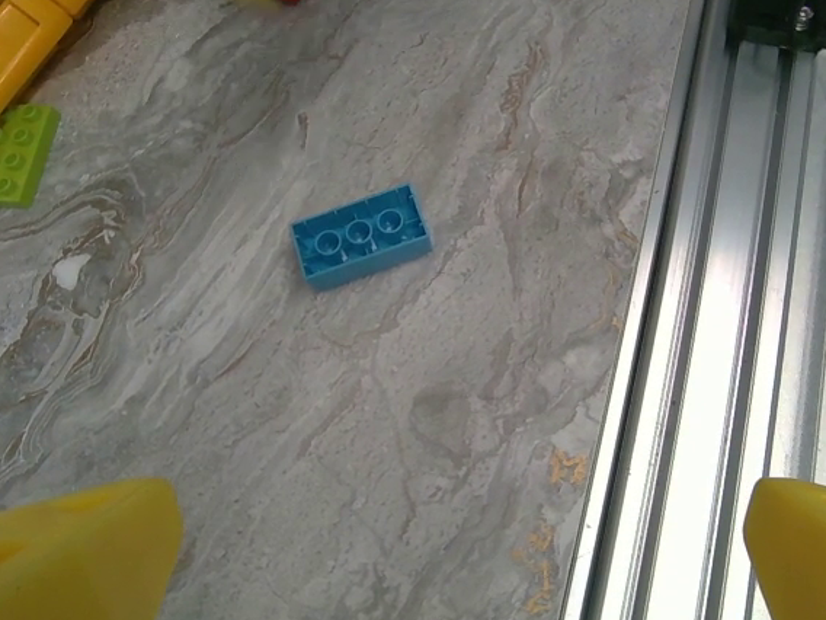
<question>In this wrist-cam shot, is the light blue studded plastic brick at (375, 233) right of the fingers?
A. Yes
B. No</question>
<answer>B.</answer>
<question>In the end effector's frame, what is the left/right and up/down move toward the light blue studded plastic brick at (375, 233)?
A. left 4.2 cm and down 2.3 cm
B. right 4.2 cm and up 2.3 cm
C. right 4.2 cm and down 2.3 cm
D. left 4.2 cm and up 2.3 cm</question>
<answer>A.</answer>
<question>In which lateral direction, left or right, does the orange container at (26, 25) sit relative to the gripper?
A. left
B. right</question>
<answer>A.</answer>
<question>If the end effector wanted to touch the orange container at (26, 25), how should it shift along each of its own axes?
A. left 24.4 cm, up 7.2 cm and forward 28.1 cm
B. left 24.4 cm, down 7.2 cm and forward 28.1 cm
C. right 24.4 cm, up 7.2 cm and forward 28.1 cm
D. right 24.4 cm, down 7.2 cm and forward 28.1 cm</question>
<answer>A.</answer>
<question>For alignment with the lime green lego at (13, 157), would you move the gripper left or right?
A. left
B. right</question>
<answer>A.</answer>
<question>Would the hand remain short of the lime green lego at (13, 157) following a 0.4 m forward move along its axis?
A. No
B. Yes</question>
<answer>A.</answer>
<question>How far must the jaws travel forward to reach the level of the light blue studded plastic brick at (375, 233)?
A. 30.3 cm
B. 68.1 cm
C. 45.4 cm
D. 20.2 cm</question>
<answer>D.</answer>
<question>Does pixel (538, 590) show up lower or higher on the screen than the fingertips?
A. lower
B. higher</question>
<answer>A.</answer>
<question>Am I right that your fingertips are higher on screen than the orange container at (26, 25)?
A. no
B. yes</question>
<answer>A.</answer>
